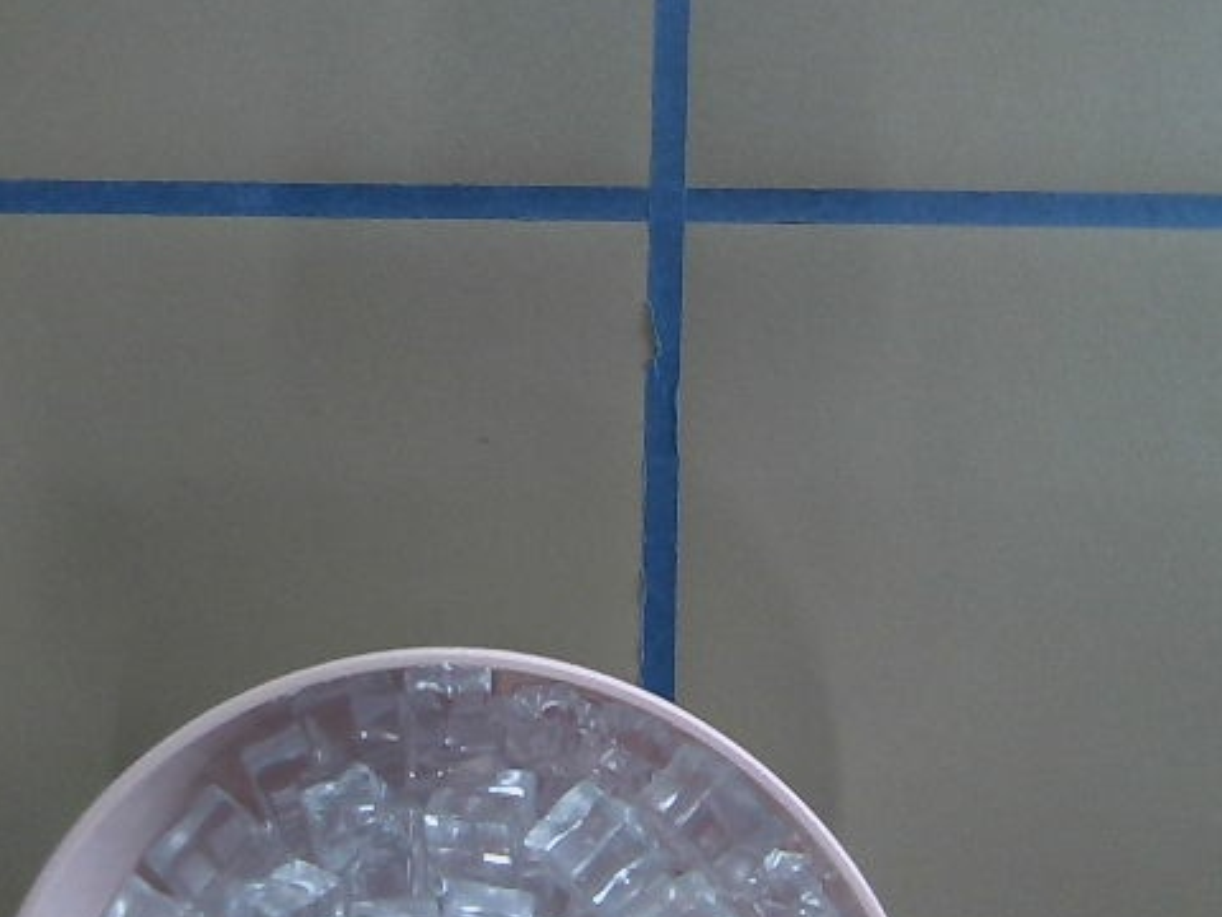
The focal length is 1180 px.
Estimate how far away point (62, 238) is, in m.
0.35
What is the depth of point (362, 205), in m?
0.34
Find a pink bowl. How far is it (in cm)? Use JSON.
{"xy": [138, 798], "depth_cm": 25.5}
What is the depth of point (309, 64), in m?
0.34
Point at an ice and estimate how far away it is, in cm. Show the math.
Pixel: (477, 818)
Endpoints: (423, 826), (530, 826)
Apparent size = 530 - 423 = 107 px
Actual size ≈ 2.6 cm
Distance = focal length * actual size / apparent size = 1180 * 2.6 / 107 = 28.7 cm
